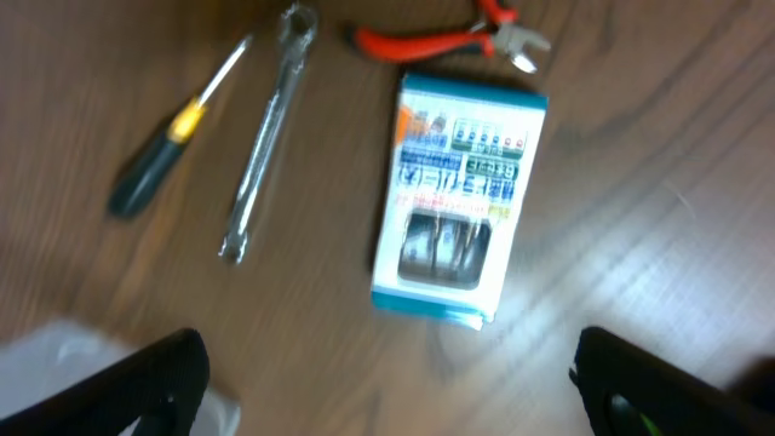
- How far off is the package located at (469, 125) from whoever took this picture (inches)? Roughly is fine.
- 8 in
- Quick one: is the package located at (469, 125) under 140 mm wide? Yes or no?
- yes
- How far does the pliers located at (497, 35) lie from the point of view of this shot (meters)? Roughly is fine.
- 0.21 m
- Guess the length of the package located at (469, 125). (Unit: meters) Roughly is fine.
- 0.14 m
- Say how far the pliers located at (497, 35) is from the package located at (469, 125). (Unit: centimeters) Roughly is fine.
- 5 cm
